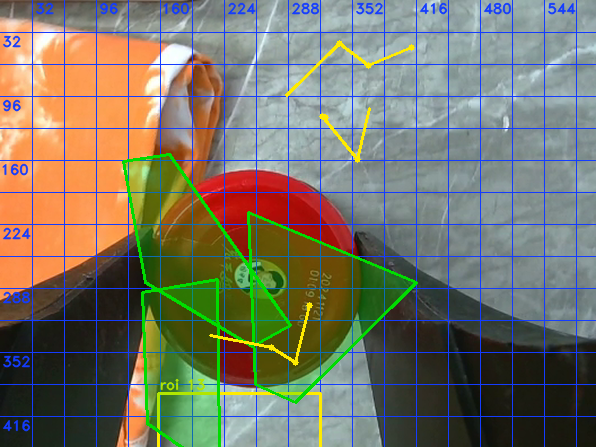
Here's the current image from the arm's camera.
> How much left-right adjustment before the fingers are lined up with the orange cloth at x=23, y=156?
left 0.150 metres
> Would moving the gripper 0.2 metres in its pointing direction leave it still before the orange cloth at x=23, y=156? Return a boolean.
false
